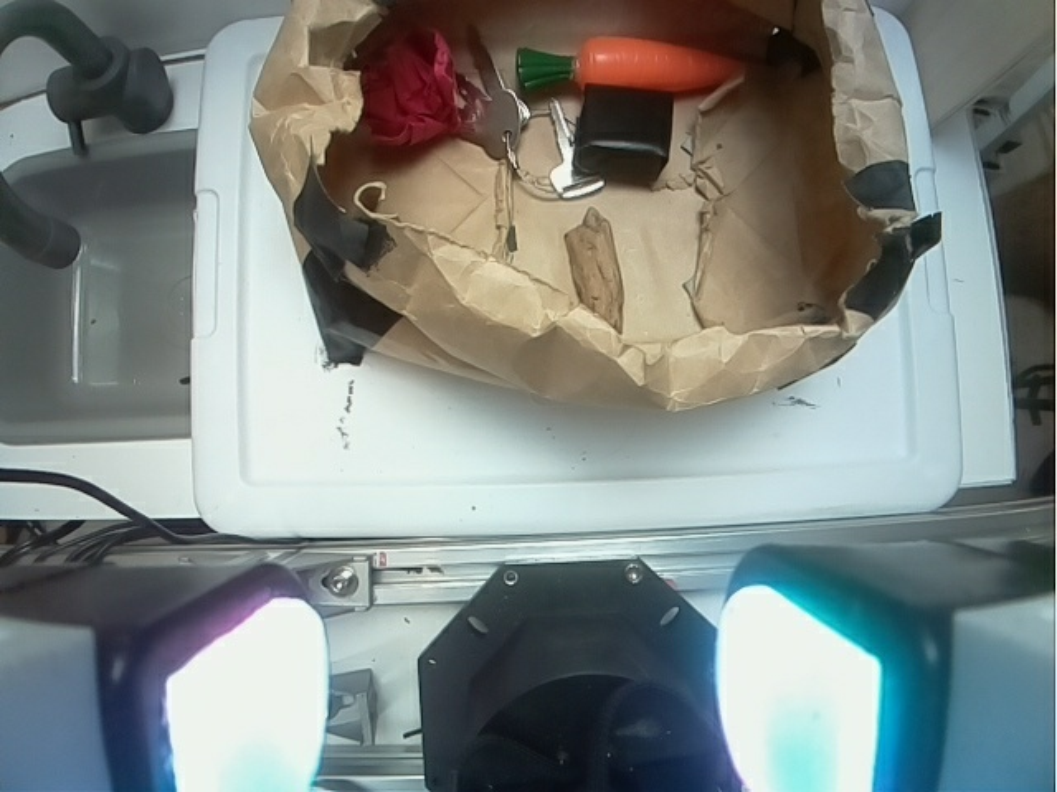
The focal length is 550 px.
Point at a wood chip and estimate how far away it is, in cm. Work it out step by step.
Pixel: (595, 273)
Endpoints: (571, 278), (618, 268)
Span in the image = sqrt((618 - 571)**2 + (278 - 268)**2) = 48 px
Real span ~ 2.5 cm
Distance from the camera = focal length * real span / span in the image = 550 * 2.5 / 48 = 28.6 cm
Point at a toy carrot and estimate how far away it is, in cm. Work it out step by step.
Pixel: (635, 66)
Endpoints: (517, 62), (740, 65)
Span in the image = sqrt((740 - 517)**2 + (65 - 62)**2) = 223 px
Real span ~ 12.3 cm
Distance from the camera = focal length * real span / span in the image = 550 * 12.3 / 223 = 30.3 cm
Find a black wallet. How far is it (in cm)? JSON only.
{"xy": [621, 134], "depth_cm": 26.8}
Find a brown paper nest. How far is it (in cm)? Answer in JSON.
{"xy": [547, 357], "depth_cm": 17.8}
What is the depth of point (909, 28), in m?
0.278
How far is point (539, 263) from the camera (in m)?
0.295
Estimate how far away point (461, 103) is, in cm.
28.2
